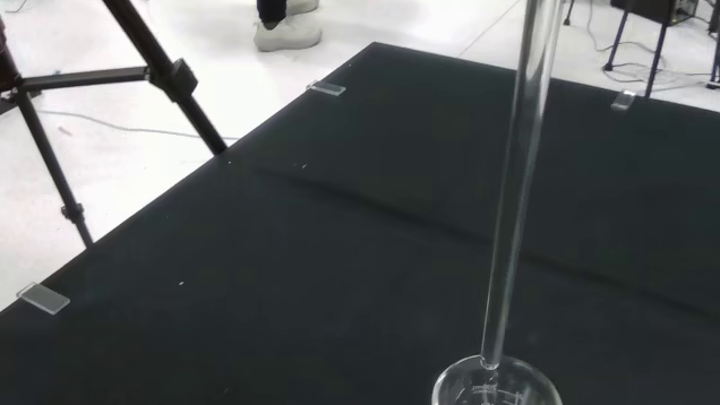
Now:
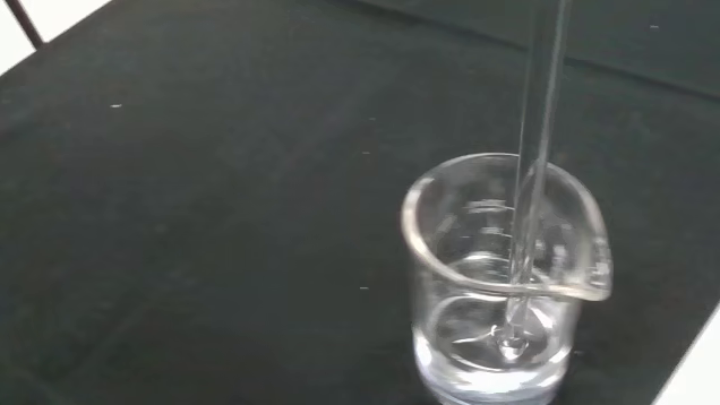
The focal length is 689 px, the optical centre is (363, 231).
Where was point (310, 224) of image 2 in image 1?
[344, 388]
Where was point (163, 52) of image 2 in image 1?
[220, 238]
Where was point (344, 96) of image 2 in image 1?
[365, 281]
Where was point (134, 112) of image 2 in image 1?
[199, 289]
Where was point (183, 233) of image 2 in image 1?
[245, 393]
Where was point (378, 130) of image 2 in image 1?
[393, 311]
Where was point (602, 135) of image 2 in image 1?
[564, 322]
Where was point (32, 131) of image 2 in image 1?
[118, 303]
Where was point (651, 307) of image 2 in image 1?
out of view
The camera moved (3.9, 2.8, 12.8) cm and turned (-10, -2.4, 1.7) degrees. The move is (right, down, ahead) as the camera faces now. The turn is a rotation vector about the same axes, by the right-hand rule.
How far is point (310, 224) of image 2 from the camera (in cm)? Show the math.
Same point in image 1: (344, 388)
Lens distortion: small
With the camera's turn undone = (344, 388) rotated by (10, 2.4, -1.7) degrees = (376, 265)
Disparity in x = 376 − 310 = 66 px
Pixels from centre = 376 − 363 = 13 px
Depth = (focal length × move right − pixels from centre × move ahead) ÷ disparity = (689 × 3.9 − 13 × 12.8) ÷ 66 = (2687.1 − 166.4) ÷ 66 = 2520.7 ÷ 66 = 38.2 cm
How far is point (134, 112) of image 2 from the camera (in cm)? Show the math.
Same point in image 1: (199, 289)
Lens distortion: small
With the camera's turn undone = (199, 289) rotated by (10, 2.4, -1.7) degrees = (229, 173)
Disparity in x = 229 − 134 = 95 px
Pixels from centre = 229 − 363 = -134 px
Depth = (focal length × move right − pixels from centre × move ahead) ÷ disparity = (689 × 3.9 − (-134) × 12.8) ÷ 95 = (2687.1 − (-1715.2)) ÷ 95 = 4402.3 ÷ 95 = 46.3 cm
